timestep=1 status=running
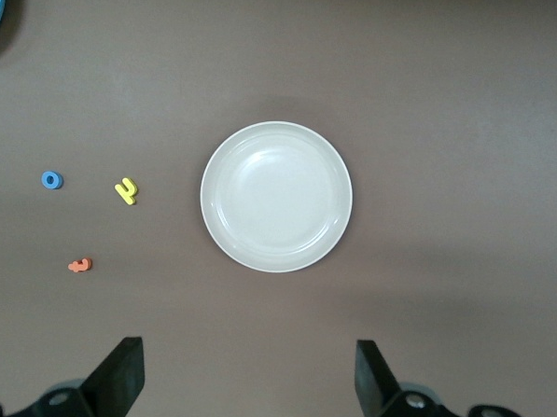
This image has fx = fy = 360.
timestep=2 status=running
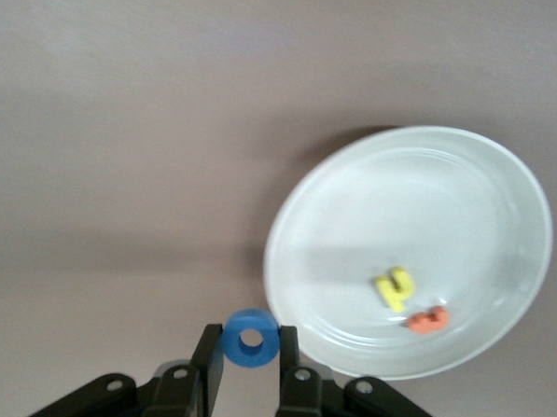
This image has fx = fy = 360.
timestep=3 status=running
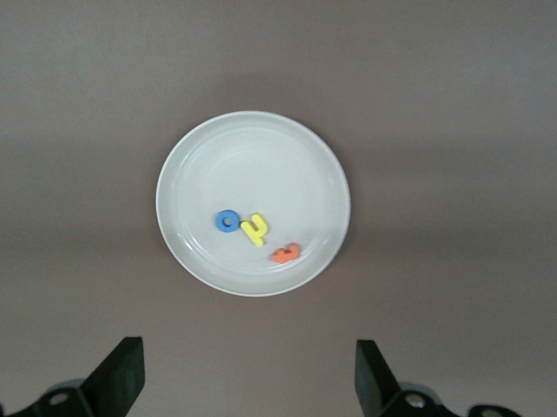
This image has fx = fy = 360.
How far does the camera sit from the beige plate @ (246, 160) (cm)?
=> approximately 37.4 cm
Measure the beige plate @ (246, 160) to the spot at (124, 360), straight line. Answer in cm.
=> approximately 26.8 cm
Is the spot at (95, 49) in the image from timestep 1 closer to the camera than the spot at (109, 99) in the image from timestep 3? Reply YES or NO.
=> NO
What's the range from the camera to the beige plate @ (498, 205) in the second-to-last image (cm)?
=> approximately 25.2 cm
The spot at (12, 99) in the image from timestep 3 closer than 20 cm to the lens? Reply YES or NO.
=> NO
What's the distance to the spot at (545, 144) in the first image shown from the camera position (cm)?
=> approximately 47.1 cm
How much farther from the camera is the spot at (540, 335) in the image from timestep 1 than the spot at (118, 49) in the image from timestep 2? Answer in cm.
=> 27.7 cm
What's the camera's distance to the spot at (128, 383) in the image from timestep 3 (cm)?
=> approximately 13.2 cm
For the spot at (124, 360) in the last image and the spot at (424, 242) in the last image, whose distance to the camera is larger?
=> the spot at (424, 242) in the last image
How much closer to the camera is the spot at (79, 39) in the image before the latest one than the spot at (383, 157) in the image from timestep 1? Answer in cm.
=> 26.0 cm
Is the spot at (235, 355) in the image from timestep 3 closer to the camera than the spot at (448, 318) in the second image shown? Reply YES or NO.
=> NO
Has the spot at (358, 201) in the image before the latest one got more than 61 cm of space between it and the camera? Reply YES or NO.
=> NO
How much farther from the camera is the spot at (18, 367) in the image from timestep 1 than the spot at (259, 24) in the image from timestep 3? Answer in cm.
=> 21.0 cm
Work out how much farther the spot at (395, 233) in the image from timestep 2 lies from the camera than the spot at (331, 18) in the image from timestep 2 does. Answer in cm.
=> approximately 4.2 cm
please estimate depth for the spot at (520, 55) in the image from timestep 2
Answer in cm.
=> approximately 23.2 cm
